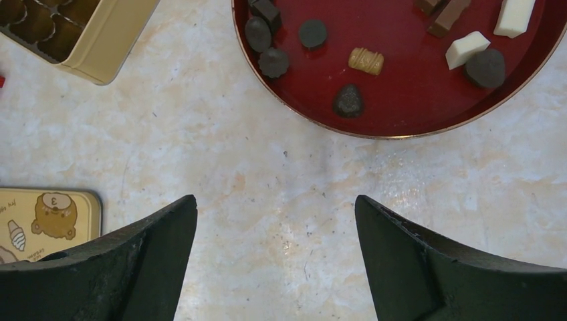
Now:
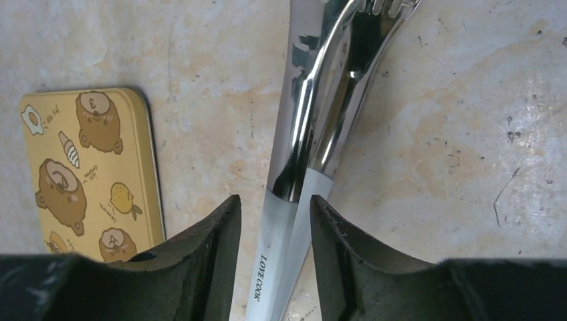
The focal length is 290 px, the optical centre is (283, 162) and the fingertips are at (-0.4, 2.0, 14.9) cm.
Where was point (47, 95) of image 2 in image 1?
[6, 191]
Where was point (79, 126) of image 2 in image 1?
[34, 217]
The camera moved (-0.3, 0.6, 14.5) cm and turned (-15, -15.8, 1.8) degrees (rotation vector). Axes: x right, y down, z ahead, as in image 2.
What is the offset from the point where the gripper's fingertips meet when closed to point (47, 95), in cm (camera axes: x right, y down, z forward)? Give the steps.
In image 1: (6, 191)
Lens distortion: small
Without the rotation = (6, 191) rotated by (15, 15.8, -1.8) degrees = (128, 122)
Shift in x = 128 - 47 = 81 px
Pixels from centre = 128 - 283 = -155 px
Depth = (focal length * move right - pixels from centre * move ahead) / shift = (290 * (-0.3) - (-155) * 14.5) / 81 = (-87 - (-2247.5)) / 81 = 2160.5 / 81 = 26.7 cm
Right of the camera ≈ -22.1 cm
Down from the camera ≈ -6.3 cm
From the fingertips = (right, down, depth) - fingertips = (-22.1, -6.3, 26.7) - (-0.4, 2.0, 14.9) = (-21.7, -8.3, 11.8) cm
Would closing now pinch that exact spot? no
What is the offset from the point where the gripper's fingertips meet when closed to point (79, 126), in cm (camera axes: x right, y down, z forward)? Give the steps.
In image 1: (34, 217)
Lens distortion: small
Without the rotation = (34, 217) rotated by (15, 15.8, -1.8) degrees = (152, 143)
Shift in x = 152 - 79 = 73 px
Pixels from centre = 152 - 283 = -131 px
Depth = (focal length * move right - pixels from centre * move ahead) / shift = (290 * (-0.3) - (-131) * 14.5) / 73 = (-87 - (-1899.5)) / 73 = 1812.5 / 73 = 24.8 cm
Right of the camera ≈ -17.7 cm
Down from the camera ≈ -3.1 cm
From the fingertips = (right, down, depth) - fingertips = (-17.7, -3.1, 24.8) - (-0.4, 2.0, 14.9) = (-17.3, -5.1, 9.9) cm
Would closing now pinch that exact spot? no
